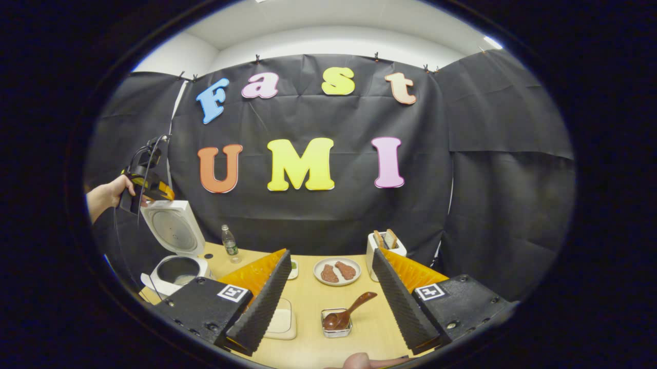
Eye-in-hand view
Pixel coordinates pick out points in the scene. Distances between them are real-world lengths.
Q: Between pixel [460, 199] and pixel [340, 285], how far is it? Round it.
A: That's roughly 0.89 meters.
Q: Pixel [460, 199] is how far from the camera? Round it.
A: Roughly 0.80 meters.
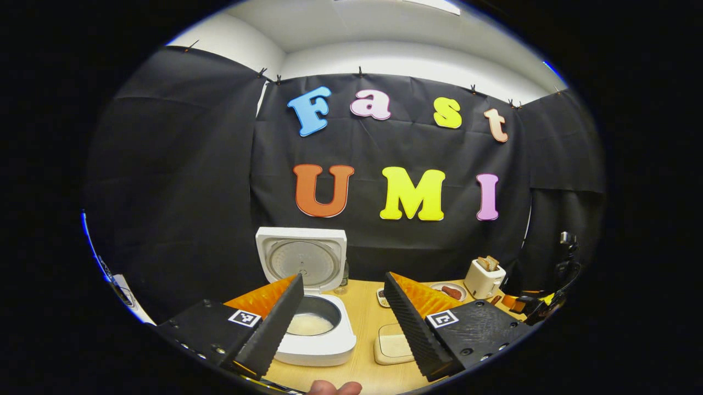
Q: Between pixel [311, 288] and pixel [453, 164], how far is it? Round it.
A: That's roughly 0.94 meters.
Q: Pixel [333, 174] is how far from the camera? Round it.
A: Roughly 0.90 meters.
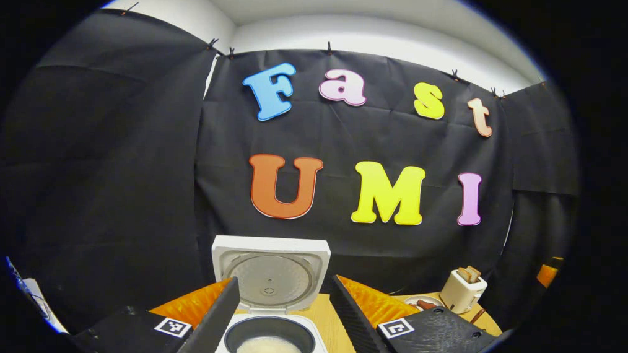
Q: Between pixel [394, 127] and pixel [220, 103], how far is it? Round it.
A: That's roughly 0.85 meters.
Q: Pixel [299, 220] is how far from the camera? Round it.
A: Roughly 0.83 meters.
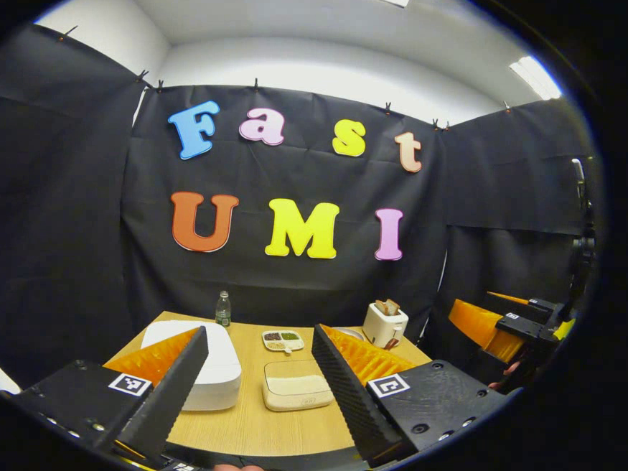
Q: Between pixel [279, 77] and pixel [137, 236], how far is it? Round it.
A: That's roughly 1.27 meters.
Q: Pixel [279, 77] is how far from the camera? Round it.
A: Roughly 1.04 meters.
